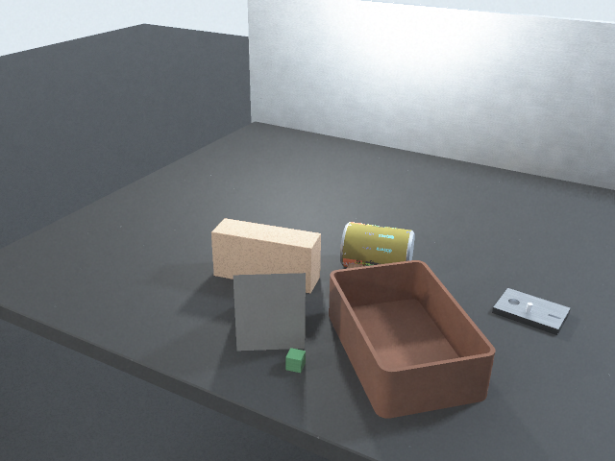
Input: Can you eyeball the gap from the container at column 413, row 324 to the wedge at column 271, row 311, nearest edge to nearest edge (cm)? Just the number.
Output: 4.0
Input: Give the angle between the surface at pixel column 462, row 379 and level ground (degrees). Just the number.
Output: 90
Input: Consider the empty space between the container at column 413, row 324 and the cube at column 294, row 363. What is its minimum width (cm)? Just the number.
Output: 5.9
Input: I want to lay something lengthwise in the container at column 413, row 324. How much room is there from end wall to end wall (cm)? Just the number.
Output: 21.6
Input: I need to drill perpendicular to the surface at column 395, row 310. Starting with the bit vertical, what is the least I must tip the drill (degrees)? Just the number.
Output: 0
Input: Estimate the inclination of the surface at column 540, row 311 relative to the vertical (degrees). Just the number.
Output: 90
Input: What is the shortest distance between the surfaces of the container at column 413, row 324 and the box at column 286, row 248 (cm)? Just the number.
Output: 5.6
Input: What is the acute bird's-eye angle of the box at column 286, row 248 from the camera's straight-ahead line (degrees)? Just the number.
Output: 73
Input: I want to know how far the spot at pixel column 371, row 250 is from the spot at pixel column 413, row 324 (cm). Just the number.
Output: 14.7
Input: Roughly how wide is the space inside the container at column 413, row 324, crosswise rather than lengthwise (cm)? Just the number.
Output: 13.5
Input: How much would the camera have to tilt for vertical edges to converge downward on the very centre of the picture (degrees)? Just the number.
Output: 62
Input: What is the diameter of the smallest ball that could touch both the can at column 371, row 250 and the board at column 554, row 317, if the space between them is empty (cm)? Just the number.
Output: 14.1
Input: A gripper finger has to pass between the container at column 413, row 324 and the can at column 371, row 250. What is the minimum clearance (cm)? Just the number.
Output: 4.3
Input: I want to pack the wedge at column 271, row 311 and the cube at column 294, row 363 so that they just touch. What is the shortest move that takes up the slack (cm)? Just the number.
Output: 2.4
